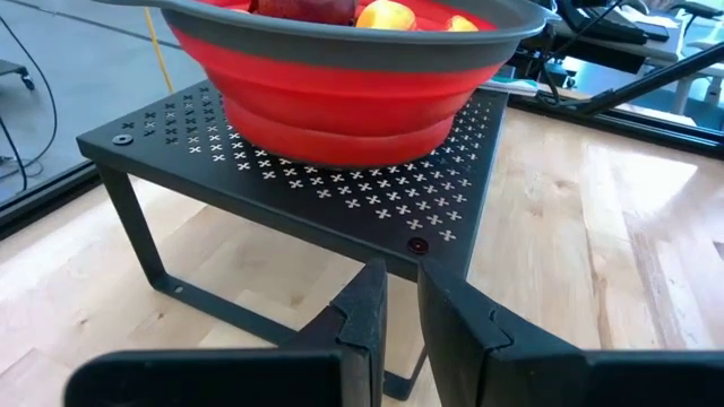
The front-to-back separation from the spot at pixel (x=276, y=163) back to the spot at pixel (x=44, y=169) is 142 cm.
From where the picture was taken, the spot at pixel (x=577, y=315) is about 31 cm away.
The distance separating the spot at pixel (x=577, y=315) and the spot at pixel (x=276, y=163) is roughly 28 cm.
